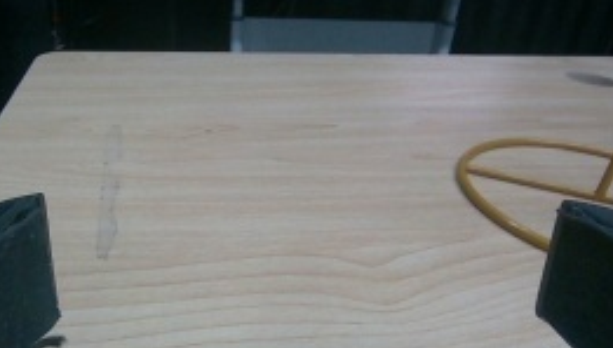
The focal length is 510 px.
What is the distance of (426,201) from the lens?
0.971 ft

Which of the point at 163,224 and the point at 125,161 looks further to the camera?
the point at 125,161

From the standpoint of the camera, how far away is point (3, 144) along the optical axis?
1.000ft

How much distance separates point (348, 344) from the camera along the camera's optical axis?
0.191 m

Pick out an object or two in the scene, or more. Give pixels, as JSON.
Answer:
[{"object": "yellow wire hat stand", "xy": [597, 170]}]

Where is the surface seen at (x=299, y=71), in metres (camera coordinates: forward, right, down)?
(0.501, -0.008, -0.098)

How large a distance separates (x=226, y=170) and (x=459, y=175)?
14.1 centimetres

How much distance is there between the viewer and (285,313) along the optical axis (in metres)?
0.202

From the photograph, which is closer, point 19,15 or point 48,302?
point 48,302

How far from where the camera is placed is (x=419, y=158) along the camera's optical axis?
0.347 m

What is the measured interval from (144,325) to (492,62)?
520mm

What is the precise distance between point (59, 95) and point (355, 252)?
28.0cm

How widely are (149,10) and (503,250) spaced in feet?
5.267

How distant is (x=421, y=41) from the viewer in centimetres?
196.2

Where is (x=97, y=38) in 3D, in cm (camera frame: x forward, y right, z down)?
(188.3, -79.3, -51.3)

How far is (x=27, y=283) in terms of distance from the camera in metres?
0.075

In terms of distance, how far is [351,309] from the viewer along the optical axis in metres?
0.209
